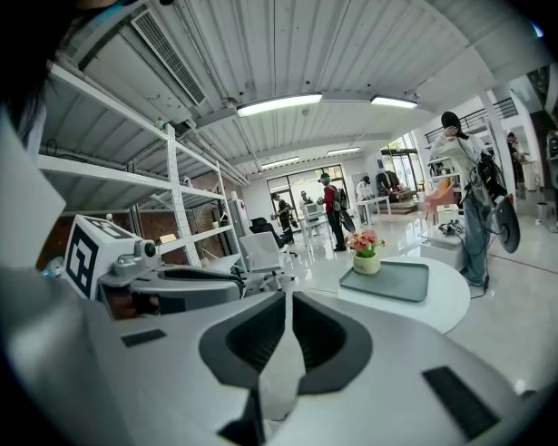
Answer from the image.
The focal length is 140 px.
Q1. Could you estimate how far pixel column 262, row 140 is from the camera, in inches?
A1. 124.8 inches

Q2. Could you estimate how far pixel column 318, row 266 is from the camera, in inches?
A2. 85.3 inches

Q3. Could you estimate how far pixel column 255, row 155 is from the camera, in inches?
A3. 139.9 inches

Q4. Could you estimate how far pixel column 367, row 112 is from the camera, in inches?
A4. 94.0 inches

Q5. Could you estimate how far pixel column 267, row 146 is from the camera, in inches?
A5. 138.9 inches

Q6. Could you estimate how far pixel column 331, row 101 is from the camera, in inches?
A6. 67.8 inches

